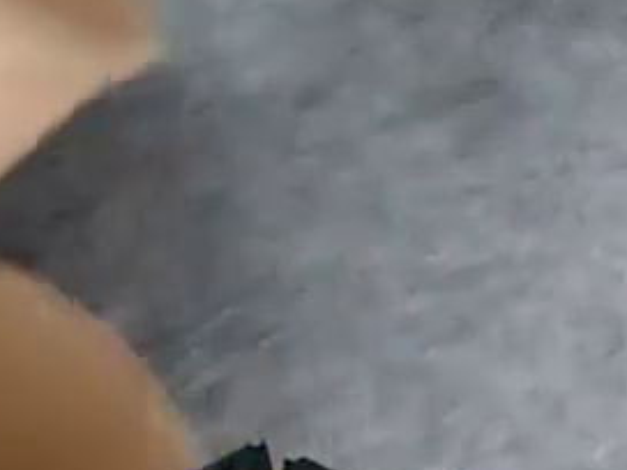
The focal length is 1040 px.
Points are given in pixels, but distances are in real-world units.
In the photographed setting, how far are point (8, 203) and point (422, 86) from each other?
73mm

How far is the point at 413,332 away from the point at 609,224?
0.040 m

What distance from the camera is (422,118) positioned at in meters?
0.179

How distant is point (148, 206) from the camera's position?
0.592ft

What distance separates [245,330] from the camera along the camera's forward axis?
0.606 ft

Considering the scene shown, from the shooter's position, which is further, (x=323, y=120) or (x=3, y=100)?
(x=323, y=120)

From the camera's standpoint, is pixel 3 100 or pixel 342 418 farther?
pixel 342 418

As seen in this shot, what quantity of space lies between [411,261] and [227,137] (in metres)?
0.039

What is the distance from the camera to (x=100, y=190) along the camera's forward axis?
0.180 m

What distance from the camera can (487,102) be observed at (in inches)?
7.02

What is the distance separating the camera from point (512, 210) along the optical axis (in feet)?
0.597

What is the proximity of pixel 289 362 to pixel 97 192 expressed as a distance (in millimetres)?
45

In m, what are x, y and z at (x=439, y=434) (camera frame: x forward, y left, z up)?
(0.189, -0.023, -0.037)

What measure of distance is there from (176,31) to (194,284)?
0.140ft

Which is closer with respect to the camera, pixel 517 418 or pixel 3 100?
pixel 3 100

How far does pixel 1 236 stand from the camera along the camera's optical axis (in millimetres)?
182

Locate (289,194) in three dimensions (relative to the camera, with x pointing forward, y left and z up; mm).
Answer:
(181, 4, 7)

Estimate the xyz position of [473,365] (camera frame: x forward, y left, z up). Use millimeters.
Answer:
(187, -29, -24)

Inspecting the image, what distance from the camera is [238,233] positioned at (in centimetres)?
18.2

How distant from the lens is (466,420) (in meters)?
0.189

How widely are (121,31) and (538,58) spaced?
7.6 centimetres
